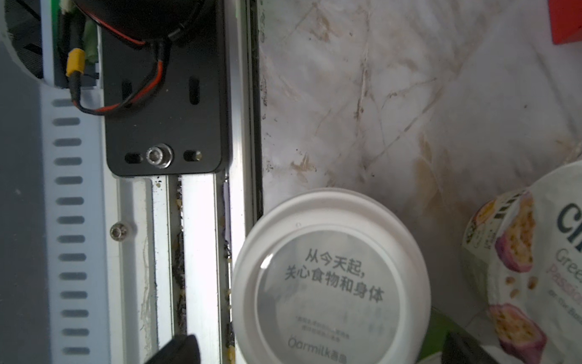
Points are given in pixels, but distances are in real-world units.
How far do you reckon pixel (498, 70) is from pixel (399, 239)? It's about 13 centimetres.
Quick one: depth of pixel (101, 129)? The camera is 19 centimetres from pixel (101, 129).
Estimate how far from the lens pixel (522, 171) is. Roughly 15 centimetres.
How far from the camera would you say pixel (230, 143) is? Roughly 18 centimetres from the viewpoint.
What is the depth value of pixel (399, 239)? 9 centimetres or so.
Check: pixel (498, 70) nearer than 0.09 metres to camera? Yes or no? no
